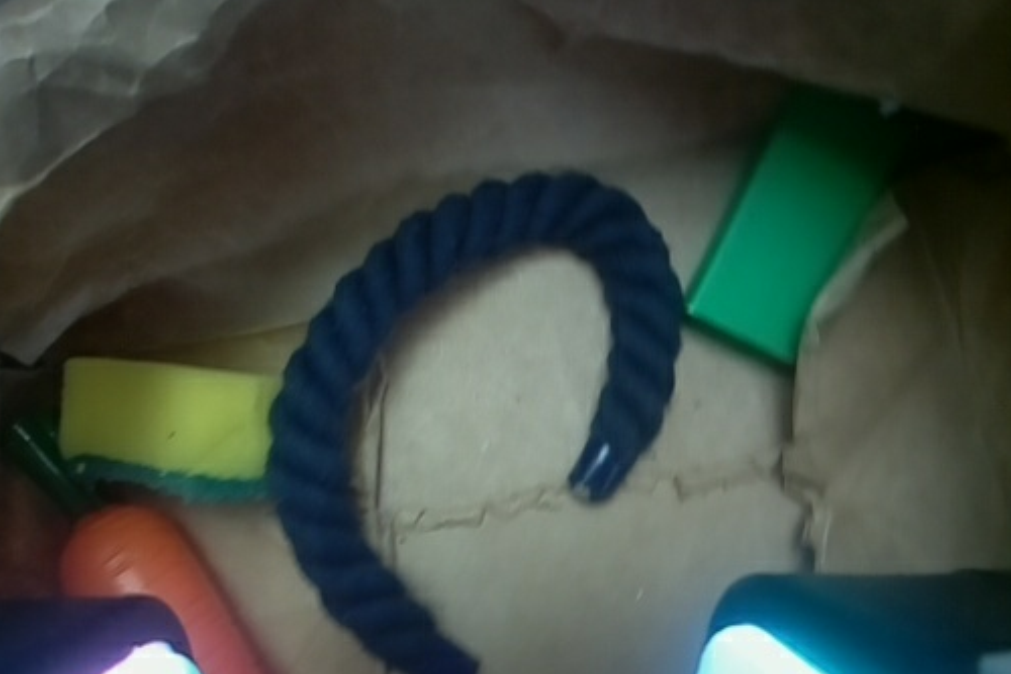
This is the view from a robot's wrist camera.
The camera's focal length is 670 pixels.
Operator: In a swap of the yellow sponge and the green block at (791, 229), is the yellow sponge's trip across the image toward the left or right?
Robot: right
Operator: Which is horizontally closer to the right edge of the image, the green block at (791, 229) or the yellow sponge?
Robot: the green block
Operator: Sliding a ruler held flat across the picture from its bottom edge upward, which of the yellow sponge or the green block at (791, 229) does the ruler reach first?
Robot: the yellow sponge
